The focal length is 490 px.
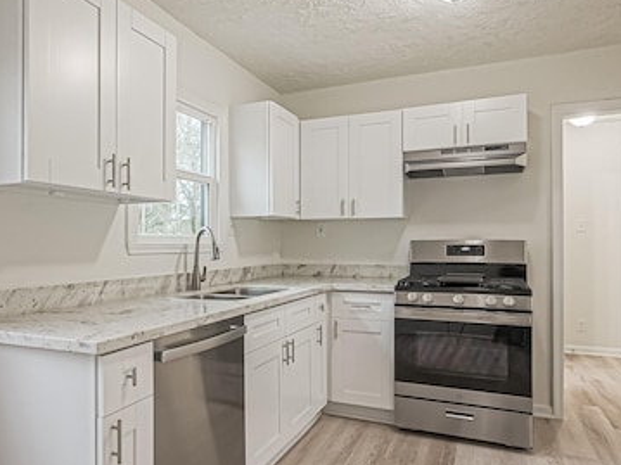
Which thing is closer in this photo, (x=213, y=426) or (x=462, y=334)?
(x=213, y=426)

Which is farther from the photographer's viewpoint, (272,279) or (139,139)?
(272,279)

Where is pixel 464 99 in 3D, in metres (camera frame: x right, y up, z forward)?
(1.15, 1.01, 3.85)

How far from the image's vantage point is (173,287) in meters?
2.85

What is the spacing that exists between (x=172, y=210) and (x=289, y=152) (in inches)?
46.0

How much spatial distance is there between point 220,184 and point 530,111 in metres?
2.28

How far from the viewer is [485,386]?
3.07 meters

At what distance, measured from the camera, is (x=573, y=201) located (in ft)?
18.2

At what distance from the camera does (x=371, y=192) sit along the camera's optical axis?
3.74 meters

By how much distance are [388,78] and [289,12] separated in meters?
1.43

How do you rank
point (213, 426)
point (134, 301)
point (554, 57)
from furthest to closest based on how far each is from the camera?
1. point (554, 57)
2. point (134, 301)
3. point (213, 426)

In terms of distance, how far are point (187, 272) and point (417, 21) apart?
2.06 m

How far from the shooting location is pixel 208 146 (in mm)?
3328

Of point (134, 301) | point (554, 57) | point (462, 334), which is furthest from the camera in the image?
point (554, 57)

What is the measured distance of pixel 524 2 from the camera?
2817 mm

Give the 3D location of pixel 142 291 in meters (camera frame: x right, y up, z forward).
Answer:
(-0.91, -0.32, 2.58)

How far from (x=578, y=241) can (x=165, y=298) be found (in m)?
4.68

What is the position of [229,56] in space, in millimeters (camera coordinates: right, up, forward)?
(-590, 1251, 3454)

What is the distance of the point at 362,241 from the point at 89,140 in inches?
104

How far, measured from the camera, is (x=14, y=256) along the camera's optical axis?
1832mm

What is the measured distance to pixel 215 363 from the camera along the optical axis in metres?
2.02

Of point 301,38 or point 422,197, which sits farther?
point 422,197

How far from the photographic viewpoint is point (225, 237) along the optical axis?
3431 millimetres
